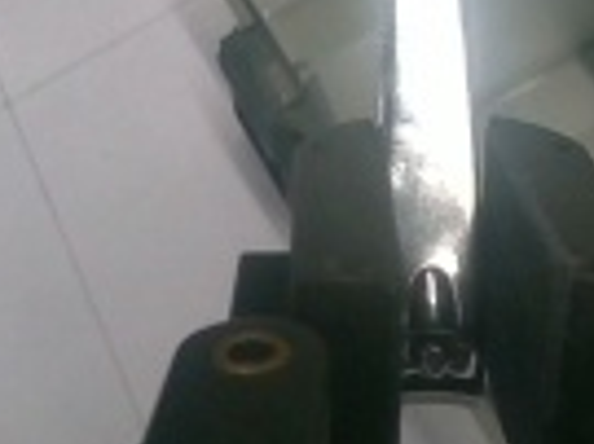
Does the slim metal clip at 429,107 lie beyond 2 in of the camera? Write 1 for yes and 0 for no. -> 1
From where this photo was taken, how far away is pixel 530,296 (inches)? No need to be exact. Leave out the unit. -> 3
If you stretched a string from the slim metal clip at 429,107 straight to pixel 530,296, how long would it be (inches)? No need to be exact. Leave out the unit. -> 1
what is distance of pixel 156,384 to the camera
Measure in inches. No need to be exact. Leave out the unit. -> 7
I need to know: is pixel 354,411 nearer the camera than pixel 178,331 is? Write 1 for yes and 0 for no. -> 1
Work out how far pixel 556,2 is from pixel 195,59. Measure in inches. No need to be exact. Leave out the unit. -> 3
